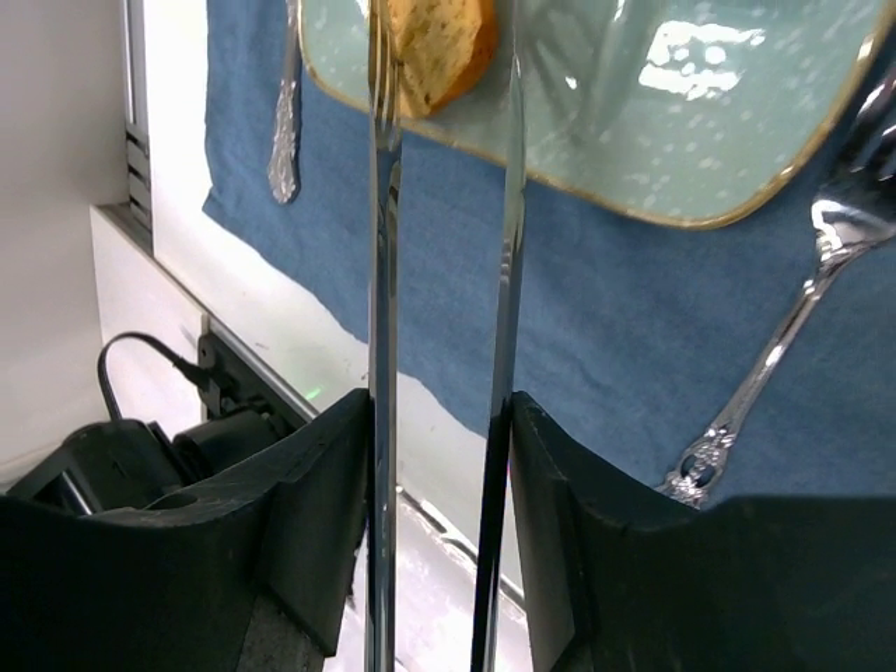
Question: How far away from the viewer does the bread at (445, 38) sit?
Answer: The camera is separated from the bread at (445, 38) by 18.1 centimetres.

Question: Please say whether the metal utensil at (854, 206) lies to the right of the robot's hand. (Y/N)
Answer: Y

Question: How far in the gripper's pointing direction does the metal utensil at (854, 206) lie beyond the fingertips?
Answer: In the pointing direction, the distance still to close between the jaws and the metal utensil at (854, 206) is 4.6 centimetres.

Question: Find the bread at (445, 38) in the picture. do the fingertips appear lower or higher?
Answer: The fingertips are lower in the picture.

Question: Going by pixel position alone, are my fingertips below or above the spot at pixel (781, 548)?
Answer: The fingertips appear above the spot at pixel (781, 548) in the image.

